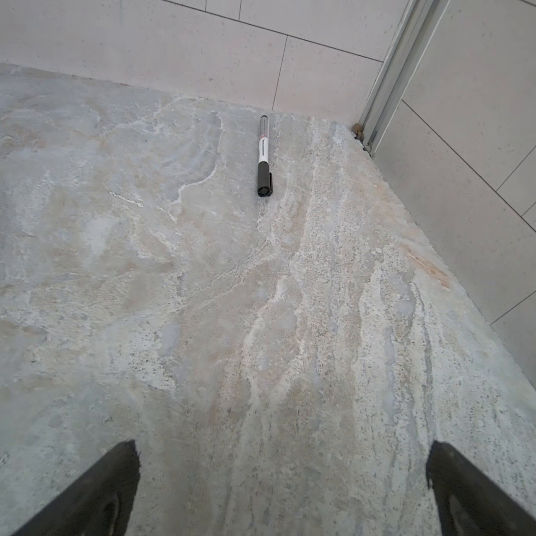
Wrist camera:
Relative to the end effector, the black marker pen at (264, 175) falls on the left.
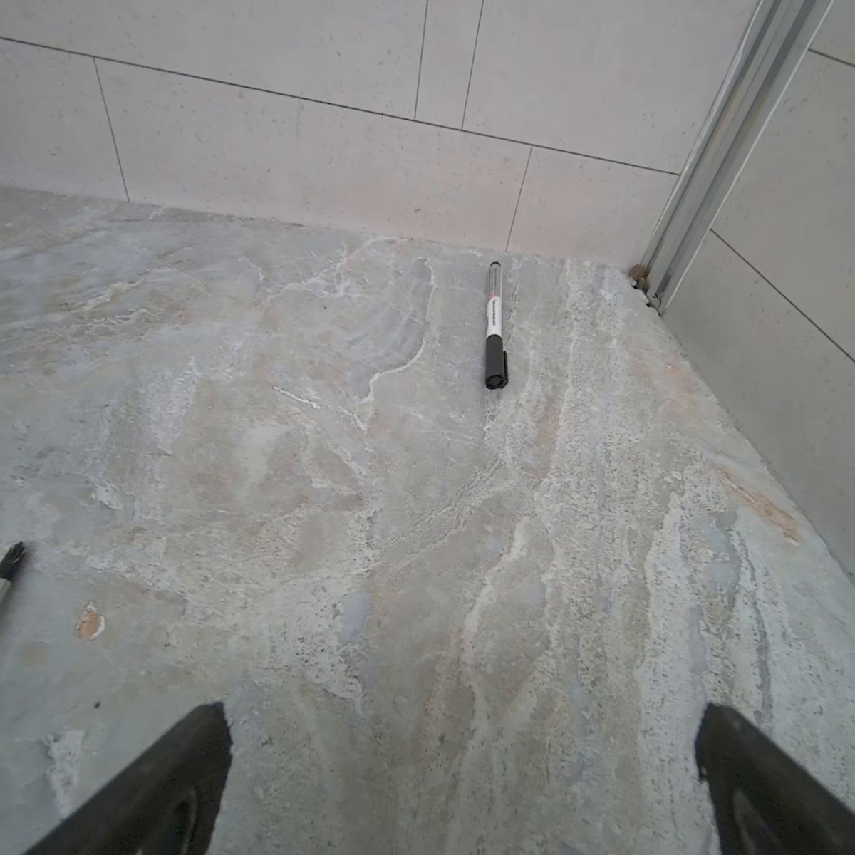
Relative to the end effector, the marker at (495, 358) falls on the right.
